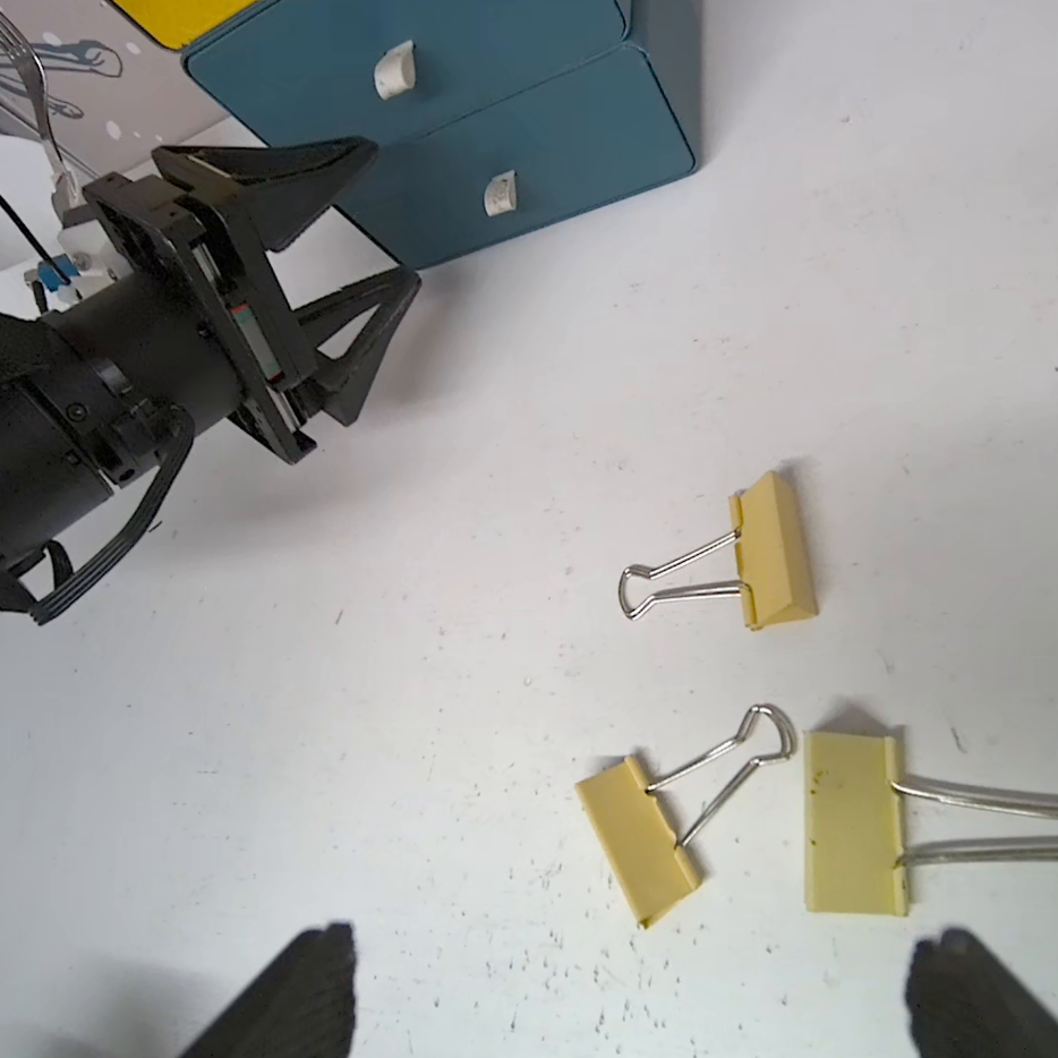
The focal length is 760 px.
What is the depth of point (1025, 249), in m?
0.293
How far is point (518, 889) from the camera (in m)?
0.303
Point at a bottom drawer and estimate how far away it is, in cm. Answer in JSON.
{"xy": [588, 138], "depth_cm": 35.9}
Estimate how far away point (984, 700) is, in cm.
25.1
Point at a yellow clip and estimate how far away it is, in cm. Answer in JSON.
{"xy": [769, 582], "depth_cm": 28.4}
